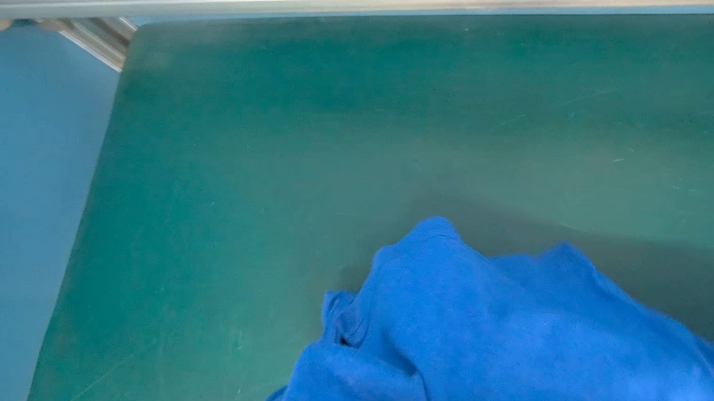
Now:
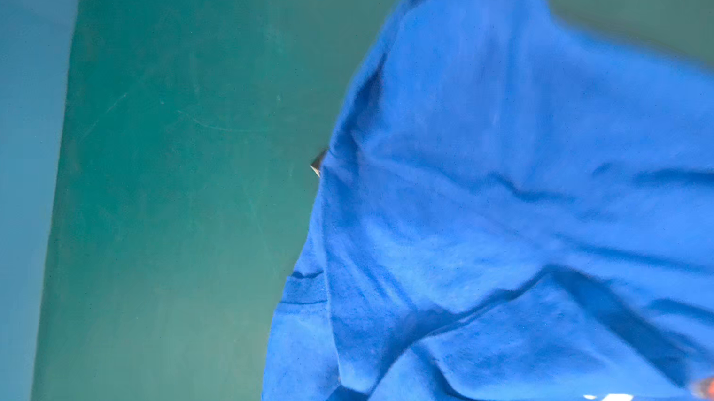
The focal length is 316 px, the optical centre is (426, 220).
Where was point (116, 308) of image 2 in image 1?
out of view
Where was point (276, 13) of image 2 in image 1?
[237, 309]
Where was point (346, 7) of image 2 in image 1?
[299, 306]
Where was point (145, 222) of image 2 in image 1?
out of view
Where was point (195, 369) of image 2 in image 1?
out of view
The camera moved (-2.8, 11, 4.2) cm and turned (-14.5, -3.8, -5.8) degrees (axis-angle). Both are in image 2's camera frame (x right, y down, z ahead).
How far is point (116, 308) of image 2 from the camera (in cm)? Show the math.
Match in image 1: out of view, so can't triangulate
Estimated depth ≈ 24.0 cm
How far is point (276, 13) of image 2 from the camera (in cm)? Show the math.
Match in image 1: (237, 309)
Lens distortion: small, but non-square pixels can throw off triangulation
Estimated depth ≈ 19.9 cm
